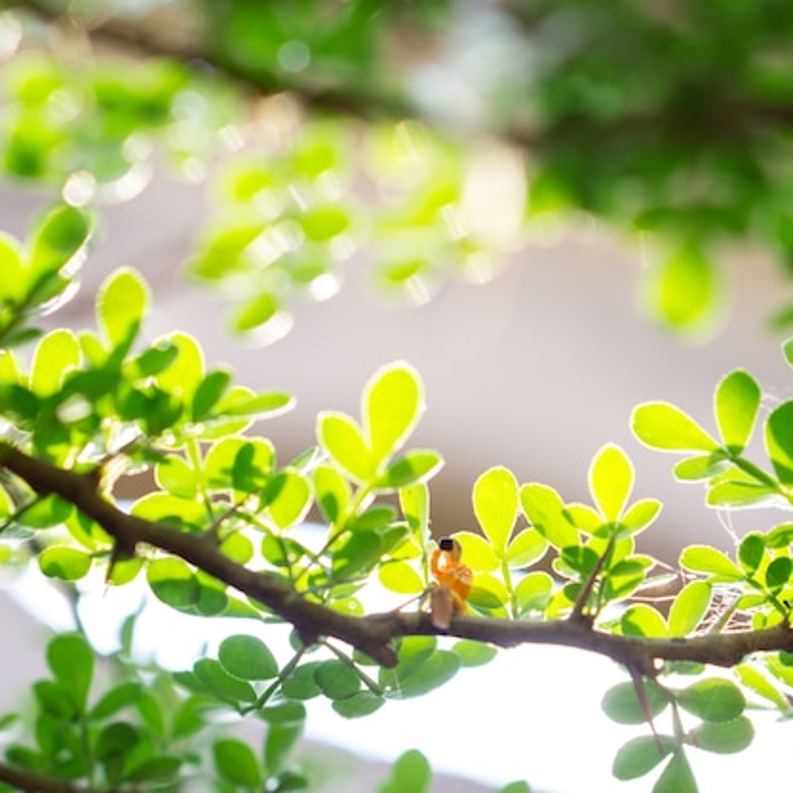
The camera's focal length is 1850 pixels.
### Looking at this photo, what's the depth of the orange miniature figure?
about 36.7 centimeters

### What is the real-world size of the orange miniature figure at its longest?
about 1.8 centimeters

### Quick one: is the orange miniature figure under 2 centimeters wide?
yes

